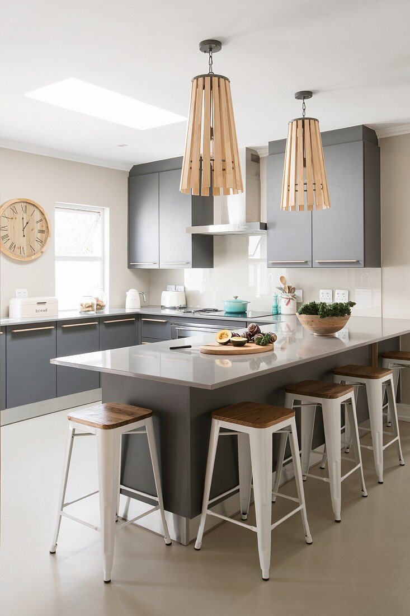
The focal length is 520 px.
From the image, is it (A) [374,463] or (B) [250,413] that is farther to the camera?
(A) [374,463]

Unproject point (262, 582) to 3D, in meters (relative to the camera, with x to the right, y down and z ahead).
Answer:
(0.24, 1.16, 2.21)

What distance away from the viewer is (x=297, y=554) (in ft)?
7.98

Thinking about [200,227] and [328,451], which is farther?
[200,227]

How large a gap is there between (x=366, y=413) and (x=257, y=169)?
8.56ft

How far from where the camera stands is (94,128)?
4.46 meters

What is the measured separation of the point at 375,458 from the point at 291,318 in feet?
5.96

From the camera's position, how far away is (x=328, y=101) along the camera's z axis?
3.75 m

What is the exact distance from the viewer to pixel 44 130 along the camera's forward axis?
450 cm

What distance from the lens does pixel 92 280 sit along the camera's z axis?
19.5 ft

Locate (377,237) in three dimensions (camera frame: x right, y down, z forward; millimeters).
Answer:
(1524, -624, 4594)

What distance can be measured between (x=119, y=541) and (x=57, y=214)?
12.5ft

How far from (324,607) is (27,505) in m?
1.74

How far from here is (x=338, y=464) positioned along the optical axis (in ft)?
9.12

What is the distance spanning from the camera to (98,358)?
9.00 ft

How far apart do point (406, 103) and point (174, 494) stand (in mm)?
3181

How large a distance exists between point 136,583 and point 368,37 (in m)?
2.90

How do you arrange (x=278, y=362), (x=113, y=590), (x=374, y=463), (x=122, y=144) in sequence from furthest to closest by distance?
(x=122, y=144) → (x=374, y=463) → (x=278, y=362) → (x=113, y=590)

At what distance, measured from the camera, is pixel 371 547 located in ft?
8.17

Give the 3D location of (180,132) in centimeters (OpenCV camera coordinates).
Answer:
(-22, -154, 457)

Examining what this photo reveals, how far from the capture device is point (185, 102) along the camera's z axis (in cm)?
379

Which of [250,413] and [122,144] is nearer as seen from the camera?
[250,413]

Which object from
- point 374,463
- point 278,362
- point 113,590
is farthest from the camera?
point 374,463
